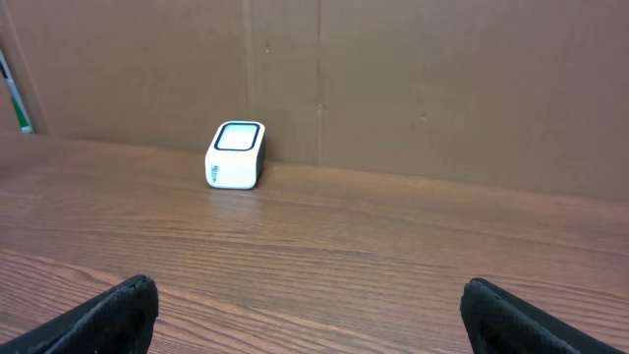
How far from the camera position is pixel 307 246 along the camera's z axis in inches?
16.55

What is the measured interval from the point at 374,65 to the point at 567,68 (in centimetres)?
29.3

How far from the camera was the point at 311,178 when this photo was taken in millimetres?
607

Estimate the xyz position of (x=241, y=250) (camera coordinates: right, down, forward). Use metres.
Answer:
(-0.091, 0.096, 0.410)

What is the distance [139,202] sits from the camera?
0.52m

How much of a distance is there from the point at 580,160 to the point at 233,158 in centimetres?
58.6

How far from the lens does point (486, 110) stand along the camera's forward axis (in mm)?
539

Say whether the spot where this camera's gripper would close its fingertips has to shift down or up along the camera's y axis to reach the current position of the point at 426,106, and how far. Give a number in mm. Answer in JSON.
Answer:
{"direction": "up", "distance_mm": 157}

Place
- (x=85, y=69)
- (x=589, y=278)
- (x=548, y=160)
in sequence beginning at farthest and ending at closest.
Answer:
1. (x=85, y=69)
2. (x=548, y=160)
3. (x=589, y=278)

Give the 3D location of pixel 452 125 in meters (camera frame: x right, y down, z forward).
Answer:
(0.250, -0.089, 0.564)

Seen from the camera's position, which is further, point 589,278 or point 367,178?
point 367,178

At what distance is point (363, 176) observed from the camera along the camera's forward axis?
619 millimetres

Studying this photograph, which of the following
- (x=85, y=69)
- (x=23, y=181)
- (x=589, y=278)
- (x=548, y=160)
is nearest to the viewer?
(x=589, y=278)

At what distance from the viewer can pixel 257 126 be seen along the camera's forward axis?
0.61 m

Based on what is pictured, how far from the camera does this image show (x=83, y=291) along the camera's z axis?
13.48 inches

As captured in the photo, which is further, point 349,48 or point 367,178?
point 367,178

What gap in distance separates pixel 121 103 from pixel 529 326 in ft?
2.82

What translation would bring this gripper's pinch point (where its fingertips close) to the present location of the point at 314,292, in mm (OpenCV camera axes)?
(4, 92, 252)

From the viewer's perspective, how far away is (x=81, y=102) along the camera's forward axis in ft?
2.54

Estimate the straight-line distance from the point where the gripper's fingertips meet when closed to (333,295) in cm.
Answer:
26.6

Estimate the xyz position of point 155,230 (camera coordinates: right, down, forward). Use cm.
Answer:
(-21.9, 7.7, 44.7)

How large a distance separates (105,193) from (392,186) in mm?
504

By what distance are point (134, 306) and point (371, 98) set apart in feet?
1.81

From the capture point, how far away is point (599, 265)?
1.284ft

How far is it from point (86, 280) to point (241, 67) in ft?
1.45

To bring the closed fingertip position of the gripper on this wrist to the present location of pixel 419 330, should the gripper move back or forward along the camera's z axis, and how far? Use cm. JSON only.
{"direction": "forward", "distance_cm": 20.9}

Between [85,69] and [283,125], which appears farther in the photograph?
[85,69]
